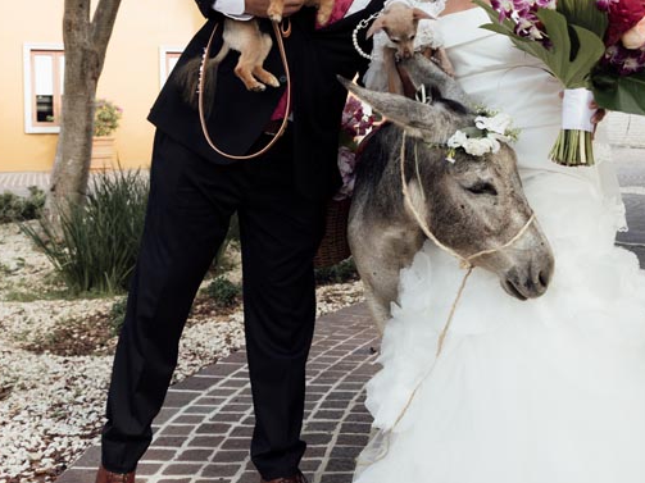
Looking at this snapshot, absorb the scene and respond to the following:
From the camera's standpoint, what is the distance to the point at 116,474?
342cm

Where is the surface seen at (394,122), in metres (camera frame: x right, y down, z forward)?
(0.22, -0.37, 2.98)

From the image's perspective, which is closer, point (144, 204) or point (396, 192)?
point (396, 192)

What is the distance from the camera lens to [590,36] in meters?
2.75

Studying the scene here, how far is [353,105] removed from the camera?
11.2 ft

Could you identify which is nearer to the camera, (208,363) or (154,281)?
(154,281)

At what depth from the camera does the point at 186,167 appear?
10.7ft

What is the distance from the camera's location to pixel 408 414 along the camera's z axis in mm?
3136

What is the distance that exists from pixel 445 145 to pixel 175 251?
100 cm

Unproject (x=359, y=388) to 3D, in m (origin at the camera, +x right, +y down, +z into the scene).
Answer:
(0.20, 0.75, 5.11)

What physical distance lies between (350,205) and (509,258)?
2.43ft

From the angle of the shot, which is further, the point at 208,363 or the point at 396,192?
the point at 208,363

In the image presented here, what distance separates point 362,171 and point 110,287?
5.09 metres

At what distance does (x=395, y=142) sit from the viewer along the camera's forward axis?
3183 millimetres

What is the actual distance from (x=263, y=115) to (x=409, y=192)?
525 mm

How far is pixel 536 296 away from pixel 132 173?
7.47 meters

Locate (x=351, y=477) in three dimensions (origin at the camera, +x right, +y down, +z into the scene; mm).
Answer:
(123, 911, 3902)

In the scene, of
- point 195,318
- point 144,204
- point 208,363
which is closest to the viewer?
point 208,363

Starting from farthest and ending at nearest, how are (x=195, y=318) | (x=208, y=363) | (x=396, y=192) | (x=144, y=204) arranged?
(x=144, y=204) → (x=195, y=318) → (x=208, y=363) → (x=396, y=192)

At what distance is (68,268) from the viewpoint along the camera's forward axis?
8188 mm

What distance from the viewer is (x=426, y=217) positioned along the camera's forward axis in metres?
3.04

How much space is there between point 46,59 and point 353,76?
72.6 ft

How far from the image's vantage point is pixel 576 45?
284cm
